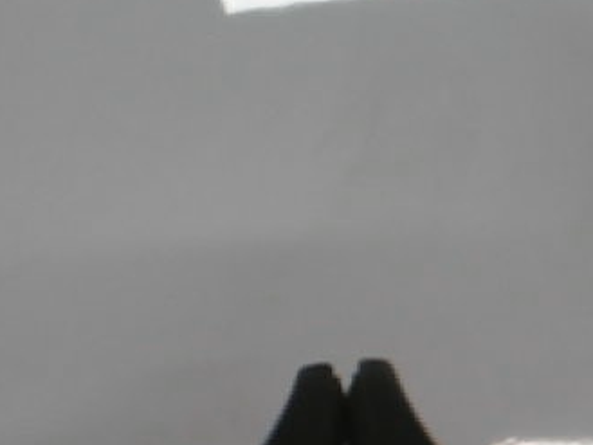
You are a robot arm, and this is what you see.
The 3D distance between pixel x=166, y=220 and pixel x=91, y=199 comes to 1.8 cm.
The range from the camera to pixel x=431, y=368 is 18.7 cm.
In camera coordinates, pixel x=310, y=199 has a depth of 19.7 cm.
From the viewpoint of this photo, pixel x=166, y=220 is 20.0 cm away.
